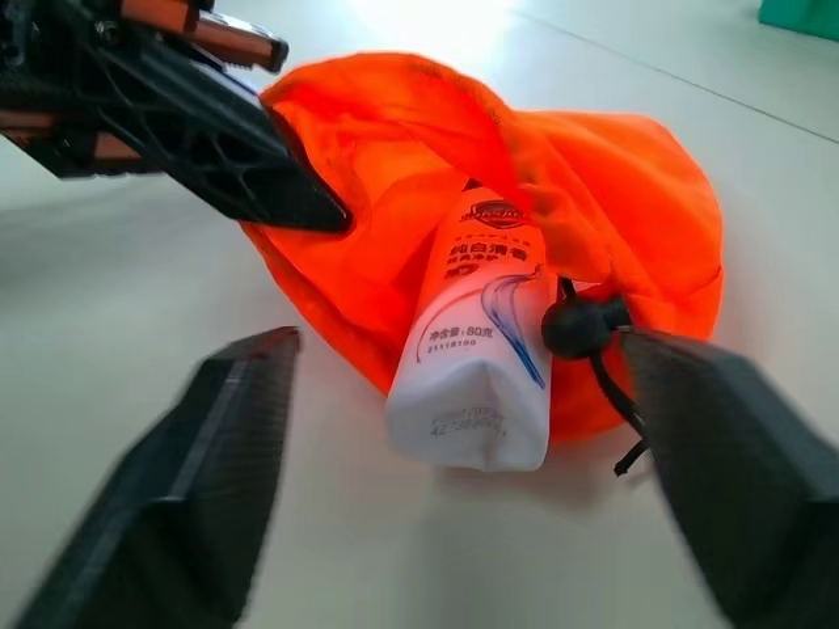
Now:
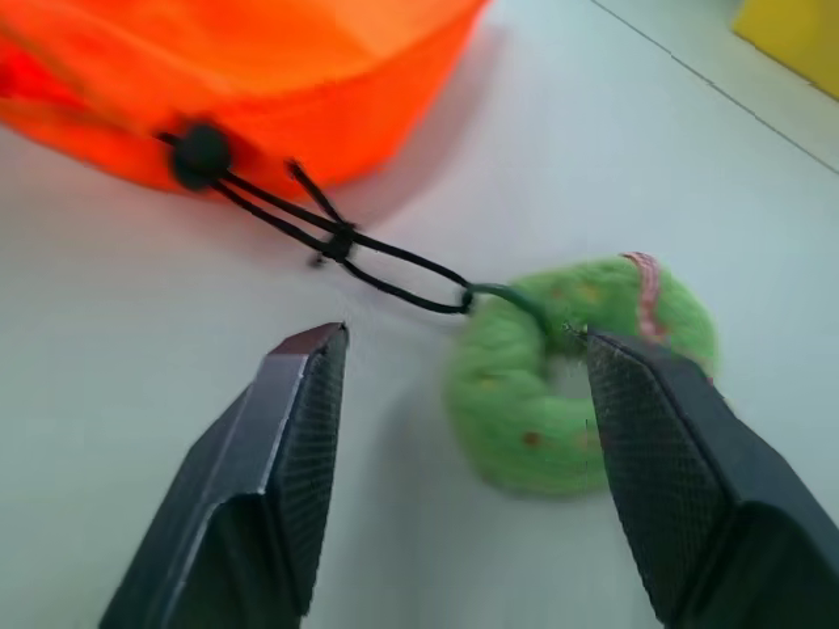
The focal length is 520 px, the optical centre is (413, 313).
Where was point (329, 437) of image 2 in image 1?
on the gripper
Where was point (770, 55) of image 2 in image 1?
out of view
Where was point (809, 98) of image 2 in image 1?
out of view
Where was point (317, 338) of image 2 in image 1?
on the gripper
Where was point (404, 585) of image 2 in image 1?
out of view
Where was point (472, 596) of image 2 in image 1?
out of view
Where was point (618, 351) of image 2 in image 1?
on the gripper
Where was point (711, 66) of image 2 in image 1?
out of view
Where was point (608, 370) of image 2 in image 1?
on the gripper
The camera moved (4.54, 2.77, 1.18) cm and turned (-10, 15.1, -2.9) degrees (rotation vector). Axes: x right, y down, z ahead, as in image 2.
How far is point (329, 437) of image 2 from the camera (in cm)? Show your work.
Same point in image 1: it moves with the camera, so can't triangulate
Estimated depth ≈ 8.5 cm
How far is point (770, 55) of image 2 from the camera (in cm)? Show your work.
Same point in image 1: out of view, so can't triangulate
Estimated depth ≈ 28.3 cm
